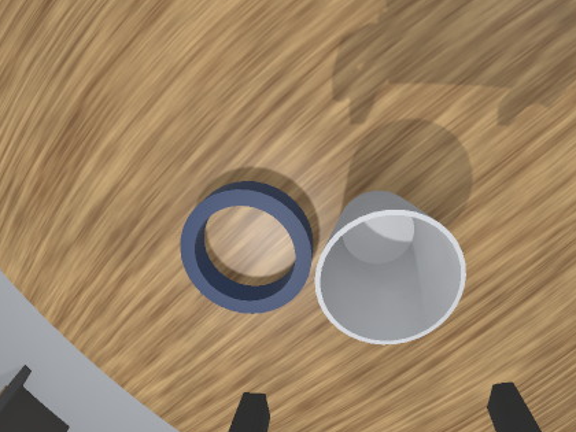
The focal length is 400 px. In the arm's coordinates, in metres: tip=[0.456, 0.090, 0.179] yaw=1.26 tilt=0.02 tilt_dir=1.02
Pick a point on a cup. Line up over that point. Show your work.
Cup: at (388, 270)
Where the gripper would land: (357, 228)
Error right in the picture ≈ 0.021 m
Error up in the picture ≈ -0.031 m
Picture right, in the arm's axes = (cos(yaw), sin(yaw)) = (cos(1.26), sin(1.26)) = (0.306, 0.952)
Picture up, in the arm's axes = (-sin(yaw), cos(yaw)) = (-0.952, 0.306)
Move = error right × picture right + error up × picture up = 0.021 × (0.306, 0.952) + (-0.031) × (-0.952, 0.306) = (0.036, 0.011) m
Target = tip + move = (0.456, 0.090) + (0.036, 0.011) = (0.492, 0.101) m
Distance to move = √(0.036² + 0.011²) = 0.038 m
Lined up before moving (within 0.02 m)? 0.038 ≥ 0.02, so no
